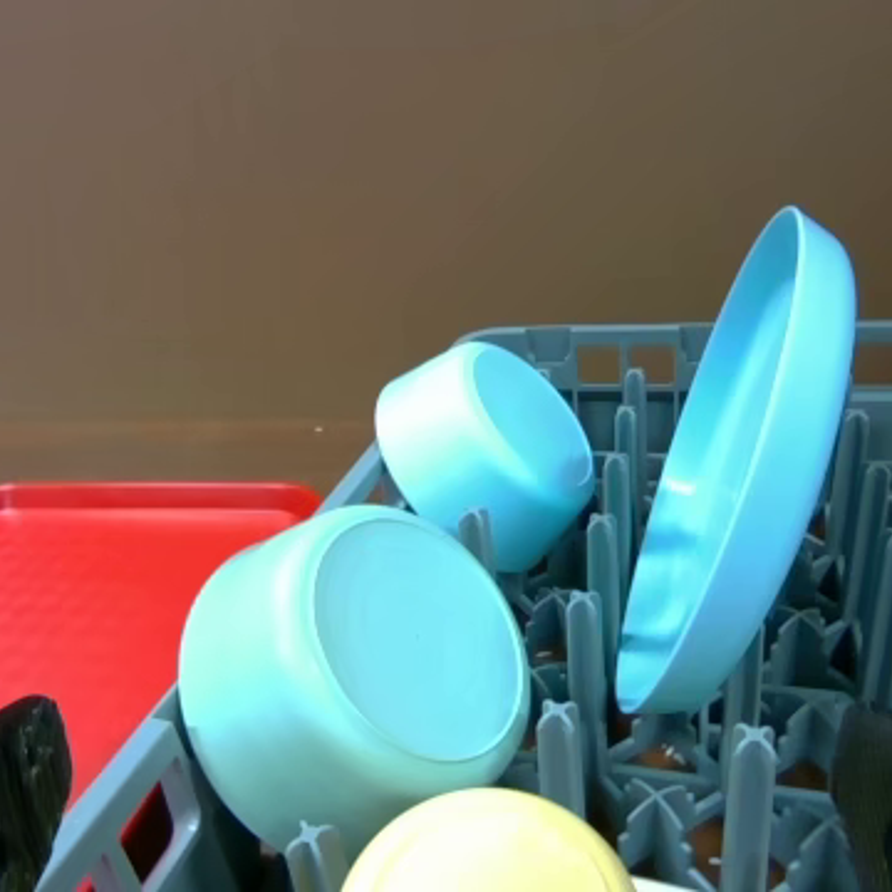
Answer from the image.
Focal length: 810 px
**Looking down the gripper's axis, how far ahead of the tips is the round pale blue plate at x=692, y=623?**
10.7 centimeters

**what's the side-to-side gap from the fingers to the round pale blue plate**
right by 6.5 centimeters

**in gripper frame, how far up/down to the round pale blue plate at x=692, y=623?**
down by 6.4 centimeters

